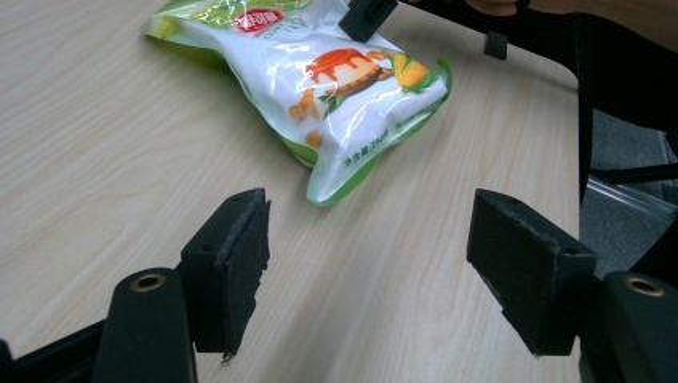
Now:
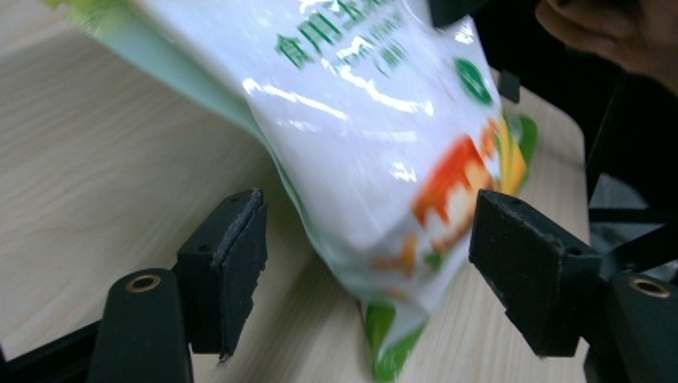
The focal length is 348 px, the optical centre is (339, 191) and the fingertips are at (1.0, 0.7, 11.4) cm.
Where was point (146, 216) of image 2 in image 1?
[173, 182]
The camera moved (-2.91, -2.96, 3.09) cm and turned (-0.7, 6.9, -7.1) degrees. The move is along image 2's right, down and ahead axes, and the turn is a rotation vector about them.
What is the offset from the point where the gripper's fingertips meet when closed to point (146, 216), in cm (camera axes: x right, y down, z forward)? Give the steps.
In image 1: (173, 182)
Lens distortion: small
Corrected for the turn = (173, 182) rotated by (0.7, -6.9, 7.1) degrees = (121, 152)
Disparity in y = 152 - 216 = -64 px
Pixels from centre = 152 - 191 = -39 px
Depth = (focal length × move down - pixels from centre × move ahead) / disparity = (348 × (-2.96) - (-39) × 3.09) / (-64) = (-1030.08 - (-120.51)) / (-64) = -909.57 / (-64) = 14.2 cm
Right of the camera = (x - centre x) × depth / focal length = (146 - 339) × 14.2 / 348 = -7.9 cm
Down from the camera = (y - centre y) × depth / focal length = (216 - 191) × 14.2 / 348 = 1.0 cm
From the fingertips = (right, down, depth) - fingertips = (-7.9, 1.0, 14.2) - (1.0, 0.7, 11.4) = (-8.9, 0.3, 2.8) cm
Would the fingertips close on that exact spot? no
